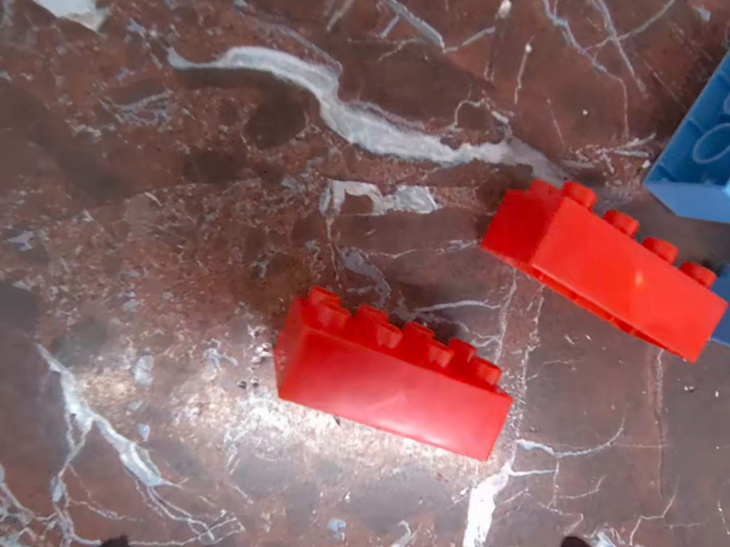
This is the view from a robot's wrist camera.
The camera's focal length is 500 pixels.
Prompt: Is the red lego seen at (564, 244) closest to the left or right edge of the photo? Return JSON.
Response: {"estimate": "right"}

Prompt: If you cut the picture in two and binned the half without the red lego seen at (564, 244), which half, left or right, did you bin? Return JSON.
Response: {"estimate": "left"}

